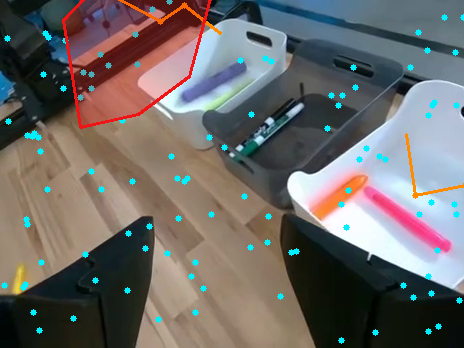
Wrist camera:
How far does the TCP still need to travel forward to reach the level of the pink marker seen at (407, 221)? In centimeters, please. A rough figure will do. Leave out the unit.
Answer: 17
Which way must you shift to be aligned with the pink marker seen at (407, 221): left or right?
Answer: right
